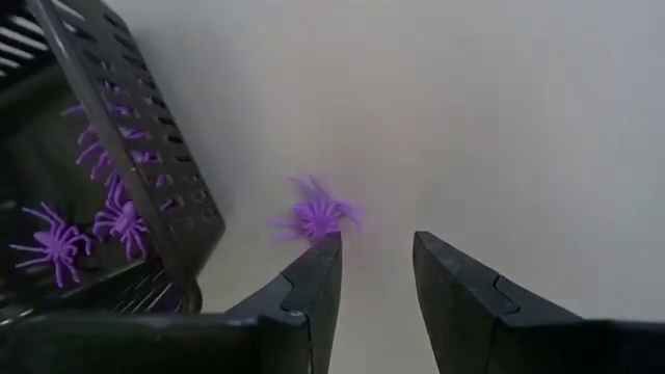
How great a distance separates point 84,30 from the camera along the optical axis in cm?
9.1

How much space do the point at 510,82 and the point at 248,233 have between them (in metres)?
0.115

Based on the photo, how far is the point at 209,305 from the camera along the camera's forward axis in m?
0.144

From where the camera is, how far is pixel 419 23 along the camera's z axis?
120 millimetres

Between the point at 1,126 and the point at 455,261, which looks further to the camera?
the point at 1,126

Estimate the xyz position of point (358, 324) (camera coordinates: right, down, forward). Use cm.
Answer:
(1.0, 5.6, 13.9)

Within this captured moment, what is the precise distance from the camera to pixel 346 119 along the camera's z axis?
128mm

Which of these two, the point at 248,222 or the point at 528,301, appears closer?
the point at 528,301

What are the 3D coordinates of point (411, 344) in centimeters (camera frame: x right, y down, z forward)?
(3.2, 6.4, 13.8)

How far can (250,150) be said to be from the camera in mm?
133

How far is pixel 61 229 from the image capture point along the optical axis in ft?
0.462

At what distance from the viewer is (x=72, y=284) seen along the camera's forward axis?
14.4cm

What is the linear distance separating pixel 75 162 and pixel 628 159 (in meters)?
0.213

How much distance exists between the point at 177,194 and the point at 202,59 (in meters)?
0.058

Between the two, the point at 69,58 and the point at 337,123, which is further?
the point at 337,123

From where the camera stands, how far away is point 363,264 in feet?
0.444

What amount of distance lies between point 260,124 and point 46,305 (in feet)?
0.403

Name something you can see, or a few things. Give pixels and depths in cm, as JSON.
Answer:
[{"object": "stray purple spider", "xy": [315, 216], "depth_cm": 13.3}]
